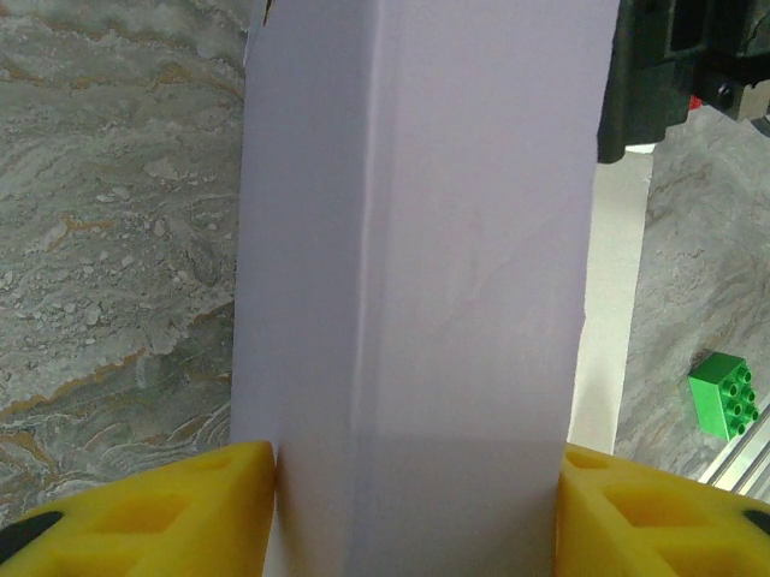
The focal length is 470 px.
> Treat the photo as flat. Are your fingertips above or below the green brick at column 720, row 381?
below
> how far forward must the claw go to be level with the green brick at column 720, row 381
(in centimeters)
17.9 centimeters
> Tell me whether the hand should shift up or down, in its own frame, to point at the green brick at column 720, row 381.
down
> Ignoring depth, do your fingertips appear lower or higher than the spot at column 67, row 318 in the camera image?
lower
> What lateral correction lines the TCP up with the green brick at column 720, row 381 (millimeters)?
208 millimeters right
